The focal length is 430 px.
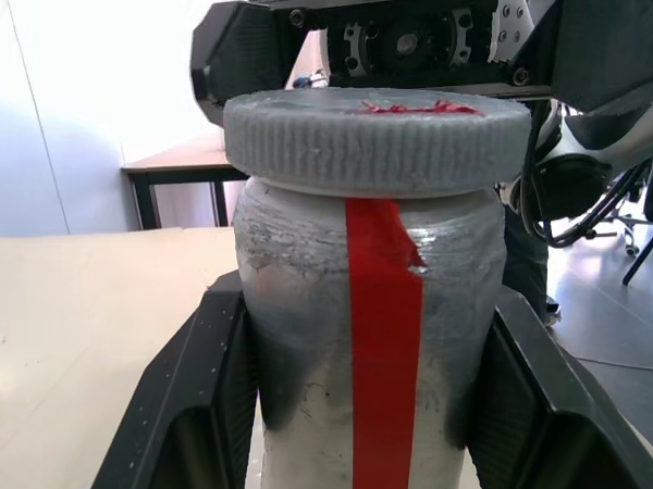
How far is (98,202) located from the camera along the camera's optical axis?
1.000 metres

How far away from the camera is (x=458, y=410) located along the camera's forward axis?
72 millimetres

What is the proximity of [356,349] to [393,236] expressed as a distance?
0.018m

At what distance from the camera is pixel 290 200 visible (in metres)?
0.062

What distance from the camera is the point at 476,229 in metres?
0.062

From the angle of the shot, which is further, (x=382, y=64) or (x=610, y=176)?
(x=610, y=176)

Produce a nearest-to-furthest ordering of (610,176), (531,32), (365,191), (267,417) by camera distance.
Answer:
(365,191)
(267,417)
(531,32)
(610,176)

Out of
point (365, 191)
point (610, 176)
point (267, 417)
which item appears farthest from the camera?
point (610, 176)

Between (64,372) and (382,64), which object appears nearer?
(382,64)

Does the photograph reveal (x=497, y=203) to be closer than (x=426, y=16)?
Yes

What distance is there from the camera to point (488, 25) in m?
0.123

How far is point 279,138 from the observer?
0.058 metres

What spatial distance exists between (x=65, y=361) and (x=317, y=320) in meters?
0.370

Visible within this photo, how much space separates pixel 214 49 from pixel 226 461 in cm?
7.6

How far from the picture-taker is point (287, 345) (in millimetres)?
67

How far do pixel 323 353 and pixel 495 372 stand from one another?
0.028 meters

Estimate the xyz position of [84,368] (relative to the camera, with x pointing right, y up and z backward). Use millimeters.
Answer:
(-196, -101, -340)

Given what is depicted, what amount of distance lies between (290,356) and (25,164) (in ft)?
3.084

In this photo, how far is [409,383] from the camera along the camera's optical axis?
0.212ft

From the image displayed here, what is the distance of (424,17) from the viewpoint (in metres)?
0.127

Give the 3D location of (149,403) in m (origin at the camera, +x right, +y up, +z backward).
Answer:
(-0.025, -0.023, -0.059)

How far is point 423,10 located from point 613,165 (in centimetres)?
25.9

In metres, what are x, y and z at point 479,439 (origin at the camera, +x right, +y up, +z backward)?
(0.027, -0.035, -0.075)
